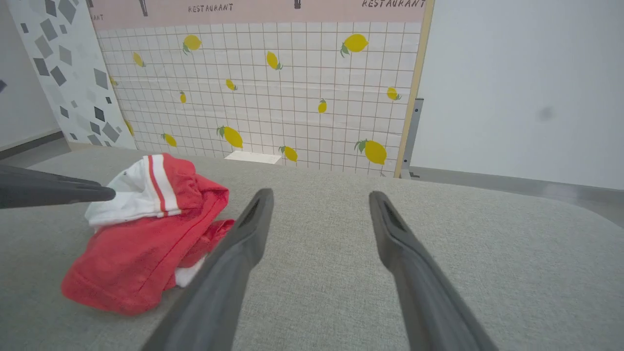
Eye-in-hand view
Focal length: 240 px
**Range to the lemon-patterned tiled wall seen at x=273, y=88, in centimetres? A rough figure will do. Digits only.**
87

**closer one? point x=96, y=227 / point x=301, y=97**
point x=96, y=227

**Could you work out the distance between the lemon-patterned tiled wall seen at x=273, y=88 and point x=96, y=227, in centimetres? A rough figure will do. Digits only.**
76

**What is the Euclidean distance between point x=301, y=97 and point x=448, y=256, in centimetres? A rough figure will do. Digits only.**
74

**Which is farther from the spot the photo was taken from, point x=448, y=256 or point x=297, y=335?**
point x=448, y=256

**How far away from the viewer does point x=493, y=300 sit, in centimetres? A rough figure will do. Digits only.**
20

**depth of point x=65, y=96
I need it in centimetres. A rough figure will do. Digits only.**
115

